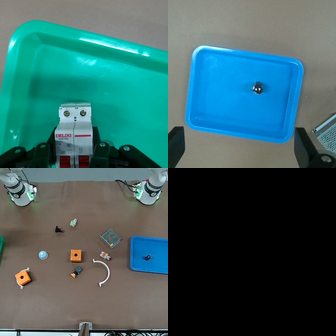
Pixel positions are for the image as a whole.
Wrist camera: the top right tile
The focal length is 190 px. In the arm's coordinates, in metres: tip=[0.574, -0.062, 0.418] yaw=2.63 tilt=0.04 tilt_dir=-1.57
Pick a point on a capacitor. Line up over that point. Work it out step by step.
Capacitor: at (257, 89)
Spot straight below the gripper: (250, 79)
Offset right in the image ~ 0.020 m
Offset up in the image ~ -0.022 m
Image right, in the arm's axes = (cos(yaw), sin(yaw)) = (cos(2.63), sin(2.63)) = (-0.872, 0.490)
Image up, in the arm's axes = (-sin(yaw), cos(yaw)) = (-0.490, -0.872)
Move = offset right * image right + offset up * image up = 0.020 * (-0.872, 0.490) + (-0.022) * (-0.490, -0.872) = (-0.007, 0.029) m
Target = tip + move = (0.574, -0.062) + (-0.007, 0.029) = (0.567, -0.033) m
Length of the move = sqrt((-0.007)**2 + 0.029**2) = 0.030 m
Lined up before moving (within 0.02 m)? 0.030 >= 0.02, so no
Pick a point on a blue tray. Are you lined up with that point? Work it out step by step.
Blue tray: at (211, 93)
Spot straight below the gripper: (250, 79)
Offset right in the image ~ -0.124 m
Offset up in the image ~ -0.044 m
Image right, in the arm's axes = (cos(yaw), sin(yaw)) = (cos(2.63), sin(2.63)) = (-0.872, 0.490)
Image up, in the arm's axes = (-sin(yaw), cos(yaw)) = (-0.490, -0.872)
Move = offset right * image right + offset up * image up = -0.124 * (-0.872, 0.490) + (-0.044) * (-0.490, -0.872) = (0.130, -0.022) m
Target = tip + move = (0.574, -0.062) + (0.130, -0.022) = (0.704, -0.084) m
Length of the move = sqrt(0.130**2 + (-0.022)**2) = 0.132 m
Lined up (within 0.02 m)? 0.132 >= 0.02, so no
